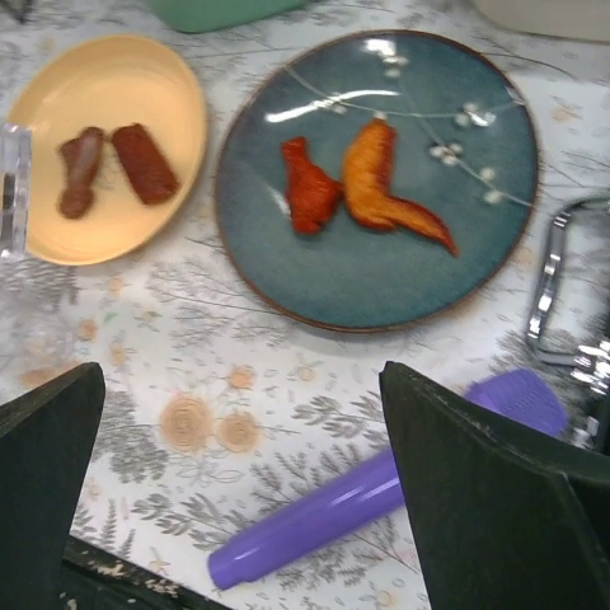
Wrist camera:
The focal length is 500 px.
Which way do we move the yellow plate located at (x=111, y=83) to line it up with the gripper, right or left in the photo?
A: right
B: left
A
is the robot hand on the right or left of the purple tube located at (x=365, y=494) in this shot?
A: right
B: left
B
Tell me which way the blue plate located at (x=467, y=162) should move sideways to be centred in the frame.
A: left
B: right
A
The purple tube located at (x=365, y=494) stays put; to reach it, must the yellow plate located at (x=111, y=83) move farther from the camera or closer to it?
A: closer
B: farther
A
with the blue plate located at (x=467, y=162) as reference, is the purple tube located at (x=365, y=494) up or down in the image
A: up
B: down
B
